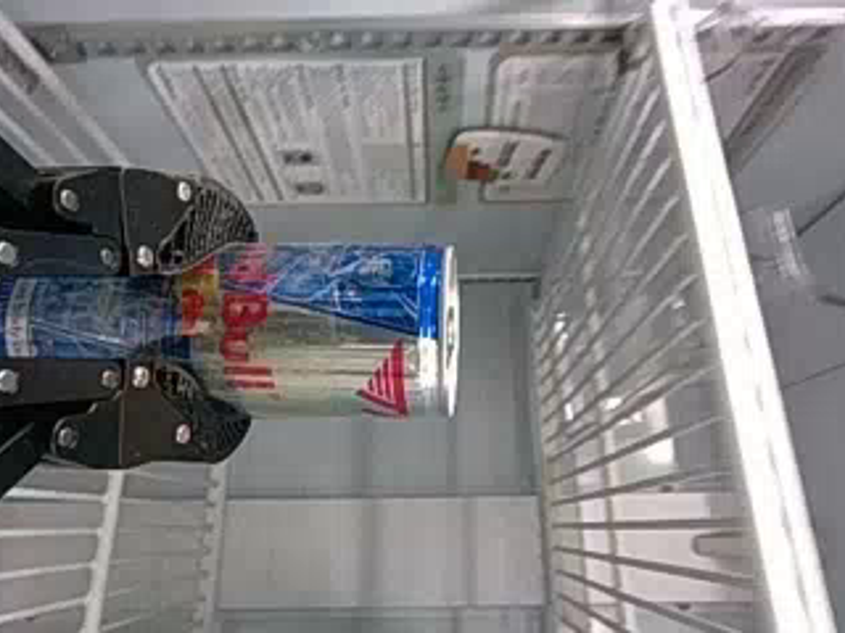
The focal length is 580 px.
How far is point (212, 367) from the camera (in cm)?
16.9
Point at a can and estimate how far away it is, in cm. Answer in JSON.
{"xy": [310, 325], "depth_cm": 16.6}
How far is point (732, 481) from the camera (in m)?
0.167
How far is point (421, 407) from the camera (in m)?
0.169
